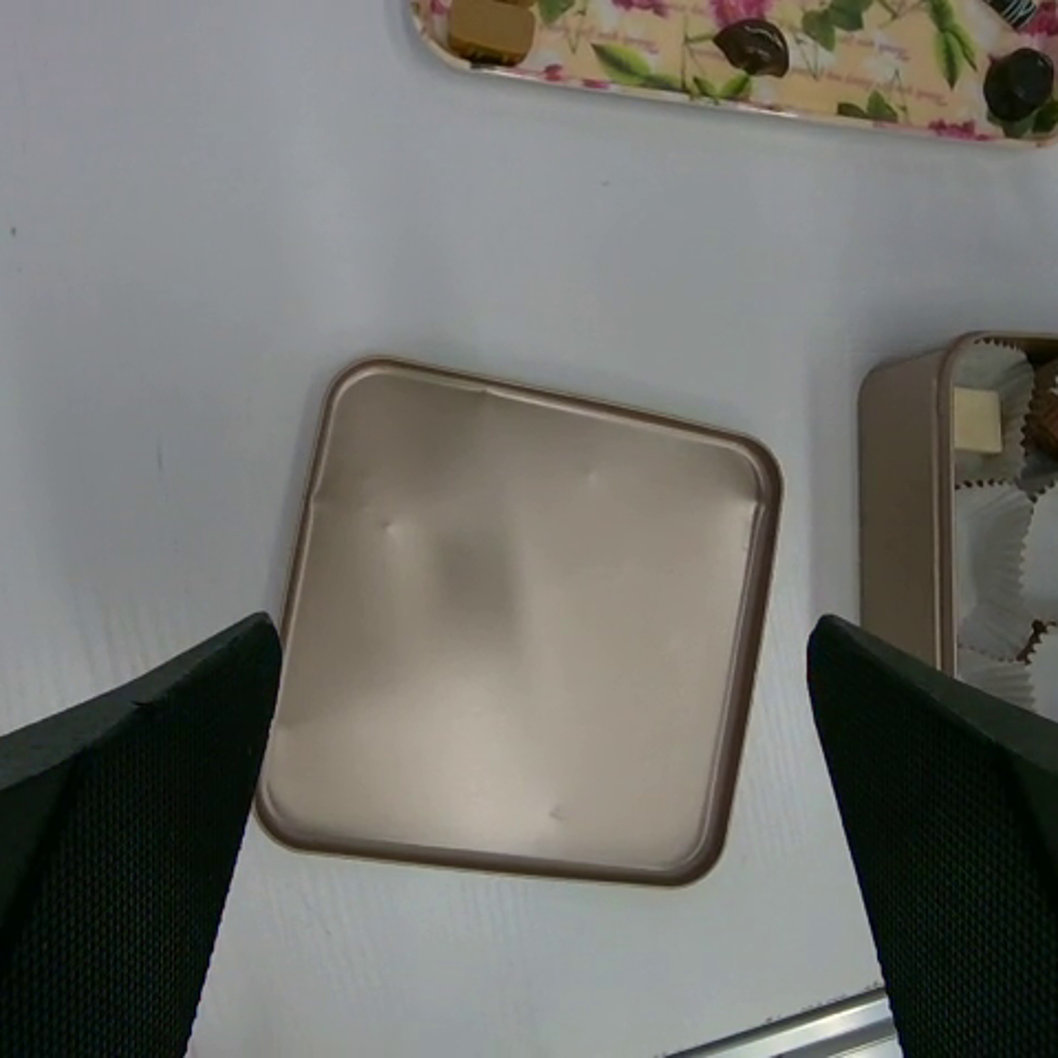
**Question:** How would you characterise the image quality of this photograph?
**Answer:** Slightly soft and rather grainy

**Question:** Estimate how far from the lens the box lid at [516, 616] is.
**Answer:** 342 mm

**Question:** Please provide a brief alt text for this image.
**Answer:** Gripper above a square metallic lid

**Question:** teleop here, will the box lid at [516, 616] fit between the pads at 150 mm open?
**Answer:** no

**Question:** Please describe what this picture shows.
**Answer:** Two dark gripper fingers extend over a white surface on which lie a square metallic lid or tray, part of a box holding sweets in paper cups, and part of a floral tray bearing chocolates.

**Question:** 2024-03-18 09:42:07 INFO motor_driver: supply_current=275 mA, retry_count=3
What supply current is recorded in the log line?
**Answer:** The recorded supply current is 275 mA.

